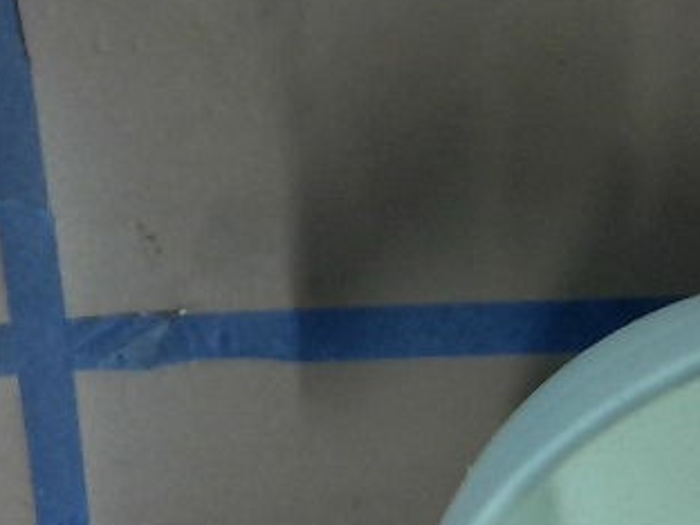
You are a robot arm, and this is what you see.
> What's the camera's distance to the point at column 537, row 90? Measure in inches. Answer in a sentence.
The distance between the lens and the point at column 537, row 90 is 6.8 in.
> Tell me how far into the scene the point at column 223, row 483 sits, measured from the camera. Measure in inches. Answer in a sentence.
The point at column 223, row 483 has a depth from the camera of 7.7 in.
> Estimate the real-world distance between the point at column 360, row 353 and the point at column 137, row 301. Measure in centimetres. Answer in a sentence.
Between the point at column 360, row 353 and the point at column 137, row 301, the distance is 4.0 cm.
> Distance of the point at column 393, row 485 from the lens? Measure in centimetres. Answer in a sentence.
The point at column 393, row 485 has a depth from the camera of 19.6 cm.
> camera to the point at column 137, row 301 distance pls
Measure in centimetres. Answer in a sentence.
Along the camera's viewing axis, the point at column 137, row 301 is 18.5 cm out.
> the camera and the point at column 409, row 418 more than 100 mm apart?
Yes.
